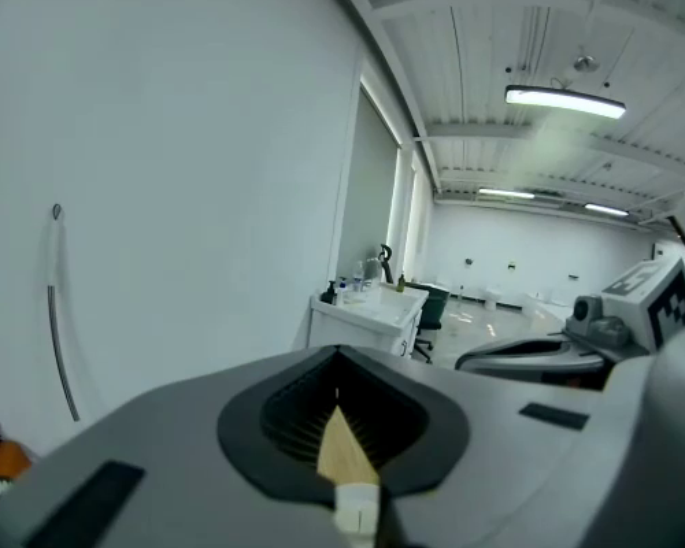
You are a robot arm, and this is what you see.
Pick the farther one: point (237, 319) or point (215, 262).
Point (237, 319)
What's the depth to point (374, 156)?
1.77 metres
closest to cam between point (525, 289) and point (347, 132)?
Point (347, 132)
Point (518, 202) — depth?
3.68 metres
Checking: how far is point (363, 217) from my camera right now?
1.75 metres
